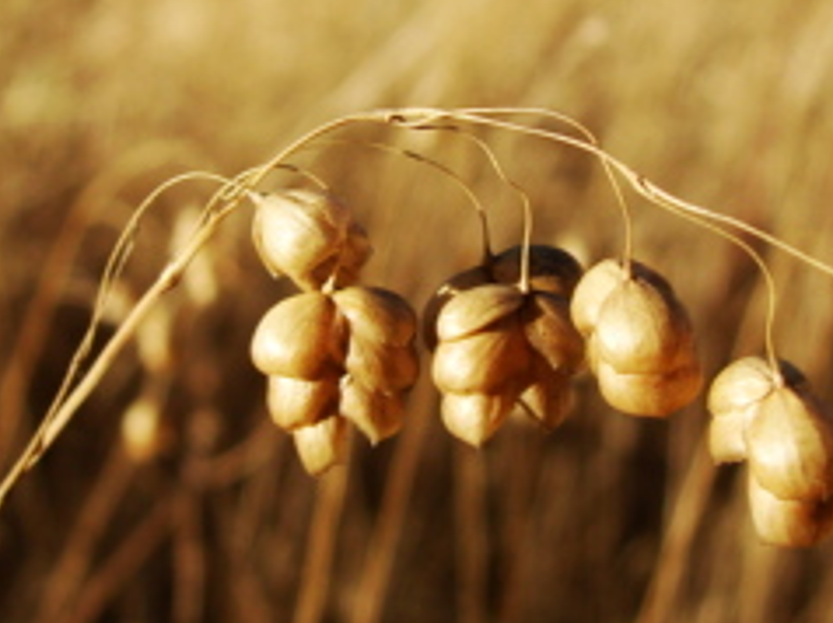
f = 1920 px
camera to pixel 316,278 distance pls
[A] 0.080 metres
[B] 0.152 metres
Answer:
B
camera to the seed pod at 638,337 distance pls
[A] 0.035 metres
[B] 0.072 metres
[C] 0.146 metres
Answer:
C
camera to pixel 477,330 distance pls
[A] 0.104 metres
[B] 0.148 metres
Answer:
B
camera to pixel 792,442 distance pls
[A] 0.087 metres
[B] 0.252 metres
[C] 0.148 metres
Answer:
C
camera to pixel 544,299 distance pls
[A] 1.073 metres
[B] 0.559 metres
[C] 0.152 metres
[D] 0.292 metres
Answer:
C
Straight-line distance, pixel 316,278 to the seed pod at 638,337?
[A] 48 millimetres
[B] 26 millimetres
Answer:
B
